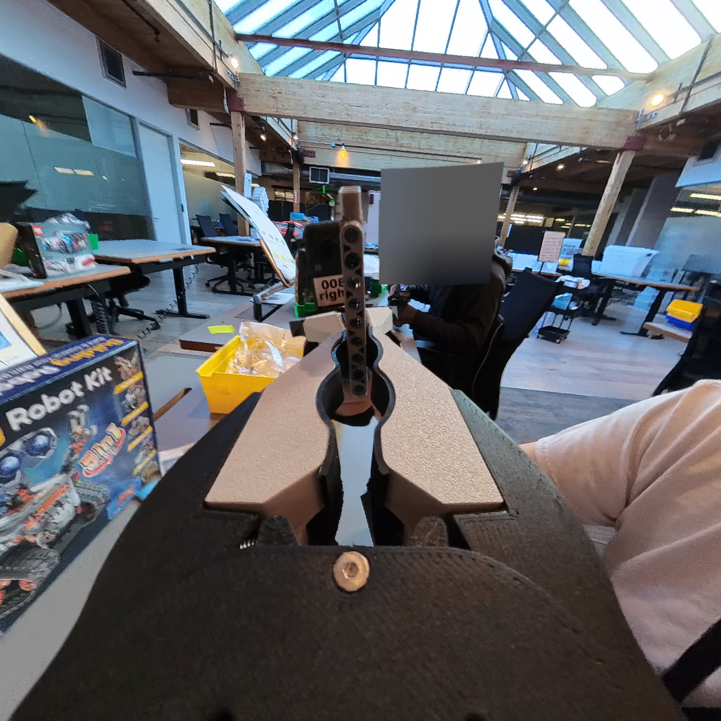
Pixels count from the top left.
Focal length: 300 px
(1) The spot at pixel (705, 548) and the flat tan strip @ (351, 202): which one is nearer to the camera?
[A] the spot at pixel (705, 548) [B] the flat tan strip @ (351, 202)
Solution: B
(2) Estimate depth: the yellow bin @ (230, 379).
[A] 21.2 centimeters [B] 35.4 centimeters [C] 59.0 centimeters
Solution: C
(3) What depth would a depth sensor at the camera report for the robot kit box @ (70, 421)?
[A] 142.4 centimeters [B] 14.8 centimeters [C] 31.5 centimeters [D] 66.9 centimeters
Solution: C
(4) Give an estimate of the distance between the flat tan strip @ (351, 202) and the seated person @ (448, 323).
[A] 71.3 centimeters [B] 175.1 centimeters [C] 111.7 centimeters [D] 274.4 centimeters
Solution: C
